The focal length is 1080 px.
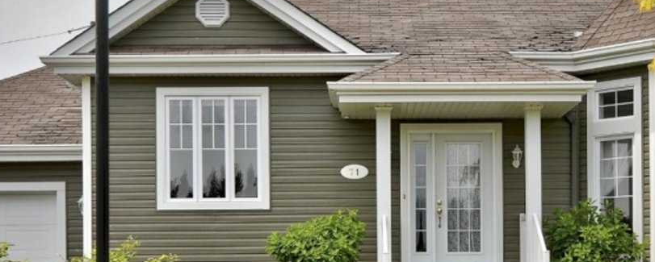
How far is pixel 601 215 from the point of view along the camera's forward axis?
12.7m

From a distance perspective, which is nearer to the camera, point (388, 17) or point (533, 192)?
point (533, 192)

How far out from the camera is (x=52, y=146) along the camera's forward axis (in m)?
15.0

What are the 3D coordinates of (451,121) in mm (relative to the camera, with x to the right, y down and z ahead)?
(1555, -122, 13426)

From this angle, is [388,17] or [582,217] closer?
[582,217]

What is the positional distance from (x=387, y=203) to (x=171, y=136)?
2842 mm

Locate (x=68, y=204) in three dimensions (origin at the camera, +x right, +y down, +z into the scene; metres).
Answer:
(-3.60, 1.03, 15.39)

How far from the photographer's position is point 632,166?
13.0m

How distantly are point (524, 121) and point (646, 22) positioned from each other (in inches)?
76.0

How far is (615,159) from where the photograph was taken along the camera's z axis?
43.3ft

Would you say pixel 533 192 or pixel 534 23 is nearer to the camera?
pixel 533 192

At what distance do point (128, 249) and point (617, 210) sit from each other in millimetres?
5750

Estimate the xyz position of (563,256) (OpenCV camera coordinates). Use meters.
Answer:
(2.79, 1.49, 12.58)

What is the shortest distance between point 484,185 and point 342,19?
3.27 meters

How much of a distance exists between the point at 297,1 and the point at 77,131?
11.9ft

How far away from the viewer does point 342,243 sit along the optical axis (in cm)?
1214

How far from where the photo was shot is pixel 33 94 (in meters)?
17.0

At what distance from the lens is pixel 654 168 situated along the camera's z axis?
12.6 meters

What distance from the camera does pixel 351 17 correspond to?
1520 cm

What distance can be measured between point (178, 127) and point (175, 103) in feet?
0.99

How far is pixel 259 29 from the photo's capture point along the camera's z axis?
13.6 meters
